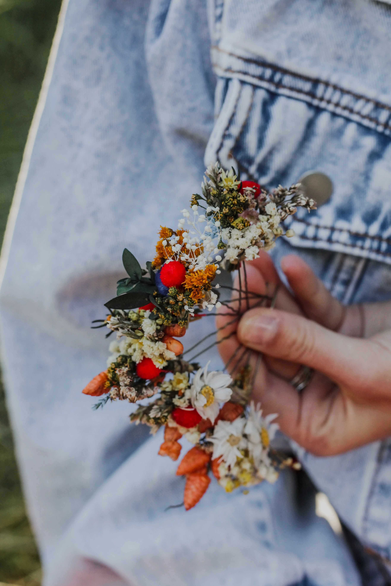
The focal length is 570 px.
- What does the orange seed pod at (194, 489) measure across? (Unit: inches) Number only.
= 0.4
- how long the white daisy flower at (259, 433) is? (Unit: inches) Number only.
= 1.1
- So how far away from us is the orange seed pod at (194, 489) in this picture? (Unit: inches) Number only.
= 9.6
